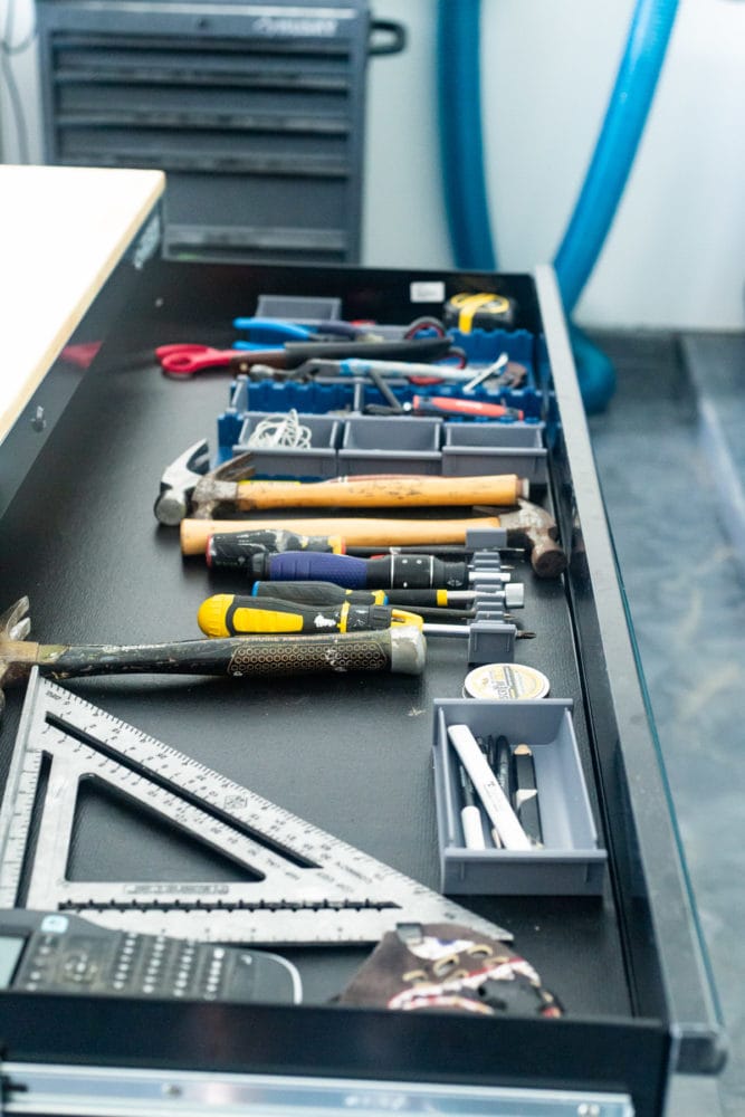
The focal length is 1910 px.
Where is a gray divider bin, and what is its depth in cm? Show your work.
Location: (556, 803)
Edge pixels: (492, 703), (543, 895)
Size in pixels = √((543 - 492)² + (895 - 703)²) = 199 px
True size ≈ 13.5 cm
Depth = focal length × true size / size in pixels = 1910 × 13.5 / 199 = 129.6 cm
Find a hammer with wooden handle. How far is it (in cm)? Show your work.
Location: (402, 533)
Edge pixels: (181, 526), (556, 533)
Size in pixels = √((556 - 181)² + (533 - 526)²) = 375 px
True size ≈ 31.2 cm
Depth = focal length × true size / size in pixels = 1910 × 31.2 / 375 = 158.9 cm
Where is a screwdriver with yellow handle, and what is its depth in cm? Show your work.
Location: (307, 617)
Edge pixels: (197, 613), (532, 633)
Size in pixels = √((532 - 197)² + (633 - 613)²) = 336 px
True size ≈ 25.5 cm
Depth = focal length × true size / size in pixels = 1910 × 25.5 / 336 = 145.0 cm
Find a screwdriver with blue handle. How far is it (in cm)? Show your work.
Location: (390, 595)
Edge pixels: (251, 591), (524, 600)
Size in pixels = √((524 - 251)² + (600 - 591)²) = 273 px
True size ≈ 21.2 cm
Depth = focal length × true size / size in pixels = 1910 × 21.2 / 273 = 148.3 cm
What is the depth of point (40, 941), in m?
1.17
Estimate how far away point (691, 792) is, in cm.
217.6
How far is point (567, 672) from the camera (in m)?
1.46
